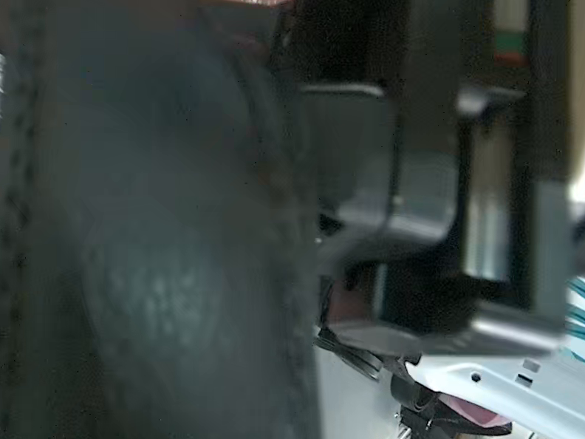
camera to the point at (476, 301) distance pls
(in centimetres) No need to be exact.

10 cm

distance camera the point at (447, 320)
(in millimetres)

101 mm

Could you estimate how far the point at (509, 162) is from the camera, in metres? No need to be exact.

0.10 m

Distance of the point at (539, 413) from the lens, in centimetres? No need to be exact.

40 cm

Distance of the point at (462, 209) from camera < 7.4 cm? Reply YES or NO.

NO

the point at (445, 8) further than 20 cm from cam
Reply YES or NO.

NO

